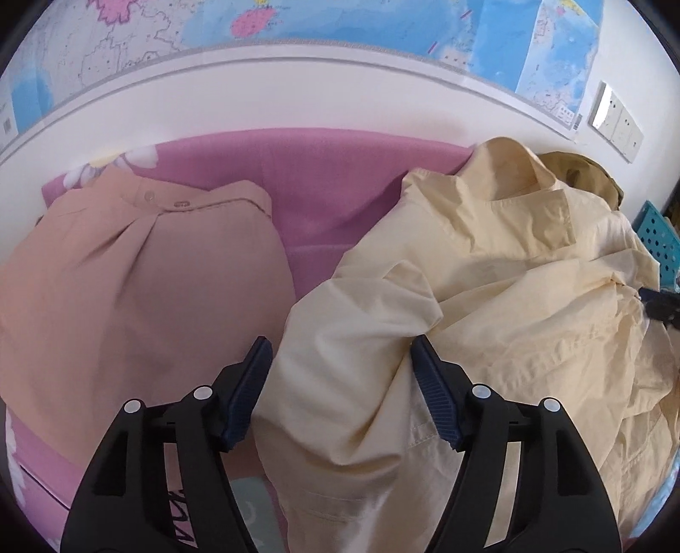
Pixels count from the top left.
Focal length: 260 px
Q: Find a crumpled pale yellow shirt. Give the pixel, then the depth in centimeters. Format: JSON
A: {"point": [488, 272], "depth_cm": 19.1}
Q: What is the distance between the camera and pixel x=292, y=332? (in centimeters) Format: JSON
A: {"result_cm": 10.1}
Q: pixel x=364, y=206 or pixel x=277, y=421 nearer to camera
Format: JSON
A: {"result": "pixel x=277, y=421"}
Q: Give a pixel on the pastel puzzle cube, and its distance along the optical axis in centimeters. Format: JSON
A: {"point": null, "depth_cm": null}
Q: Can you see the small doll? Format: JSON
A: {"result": false}
